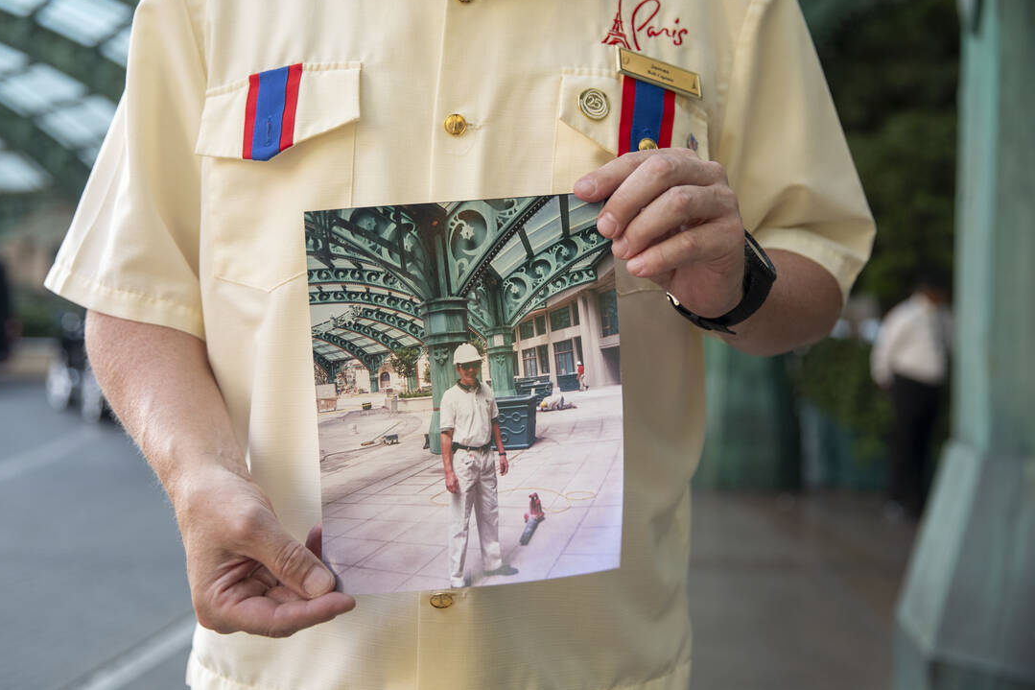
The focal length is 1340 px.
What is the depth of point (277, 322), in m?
0.95
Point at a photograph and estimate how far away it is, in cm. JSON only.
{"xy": [466, 391], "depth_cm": 87.2}
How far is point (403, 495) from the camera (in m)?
0.88
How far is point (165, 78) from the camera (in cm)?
99.4
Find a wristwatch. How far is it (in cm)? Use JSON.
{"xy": [751, 291], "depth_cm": 95.5}
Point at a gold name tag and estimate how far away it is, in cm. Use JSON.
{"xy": [657, 72], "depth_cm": 98.7}
